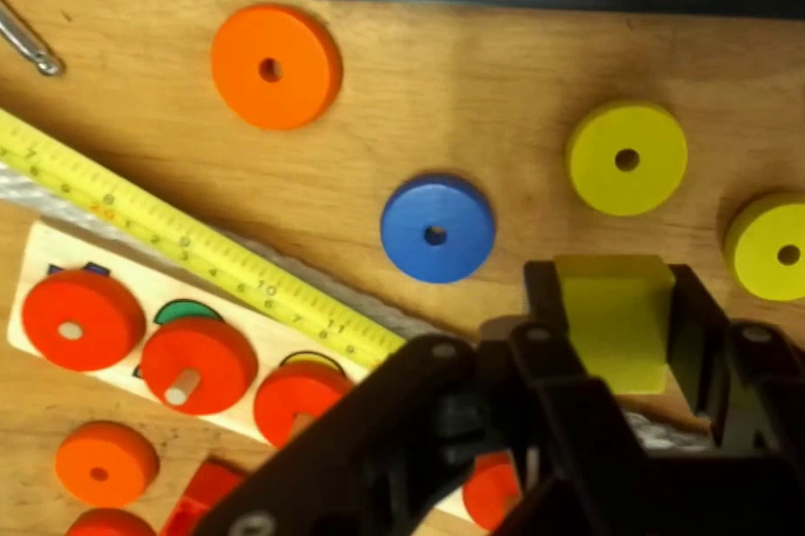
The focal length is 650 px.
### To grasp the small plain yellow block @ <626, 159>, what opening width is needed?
Best guess: 3.7 centimetres.

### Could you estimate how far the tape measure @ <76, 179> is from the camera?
19.9 centimetres, roughly.

